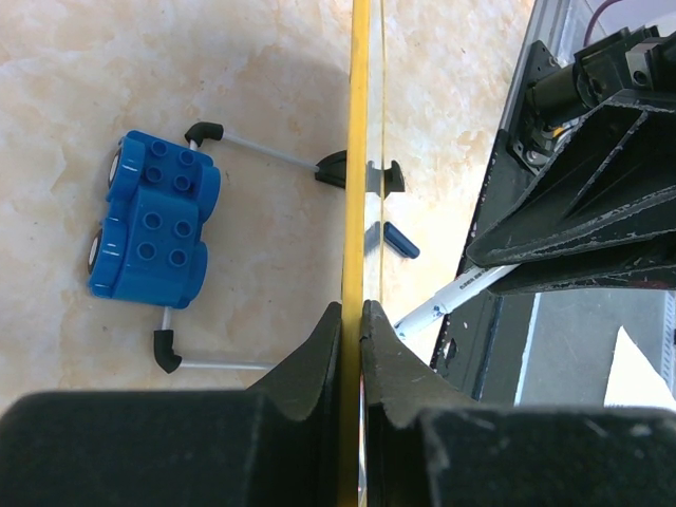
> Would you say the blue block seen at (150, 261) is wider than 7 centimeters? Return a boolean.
False
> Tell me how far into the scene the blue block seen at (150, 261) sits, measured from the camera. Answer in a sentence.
The range from the camera to the blue block seen at (150, 261) is 23.1 centimeters.
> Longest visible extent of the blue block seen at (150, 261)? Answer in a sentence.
Taking its longest dimension, the blue block seen at (150, 261) measures about 9.1 centimeters.
